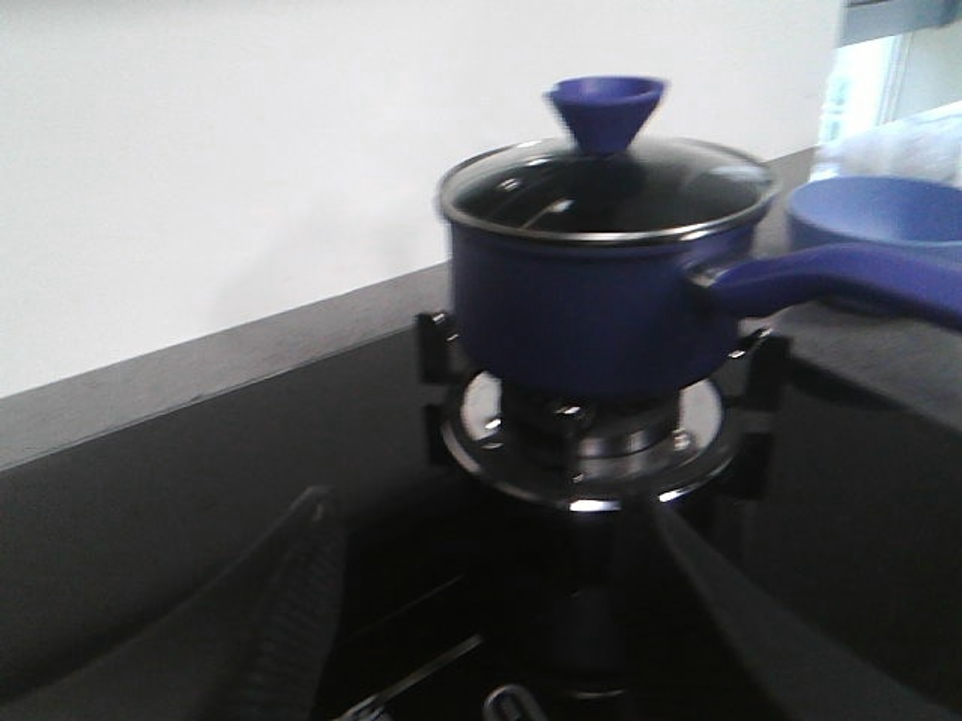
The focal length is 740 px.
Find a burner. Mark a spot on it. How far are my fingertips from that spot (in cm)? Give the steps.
Where the fingertips would meet: at (479, 540), depth: about 11.6 cm
Burner: at (552, 451), depth: about 38.7 cm
Ahead = object depth - fingertip depth = 38.7 - 11.6 = 27.1 cm
Right of the fingertips: about 3.7 cm
Down from the fingertips: about 3.0 cm
Distance = sqrt(ahead^2 + right^2 + down^2) = sqrt(27.1^2 + 3.7^2 + 3.0^2) = 27.5 cm
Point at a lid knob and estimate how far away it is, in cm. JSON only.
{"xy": [606, 108], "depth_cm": 33.6}
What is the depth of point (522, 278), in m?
0.325
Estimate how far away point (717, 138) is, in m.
0.804
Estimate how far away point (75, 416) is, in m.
0.484
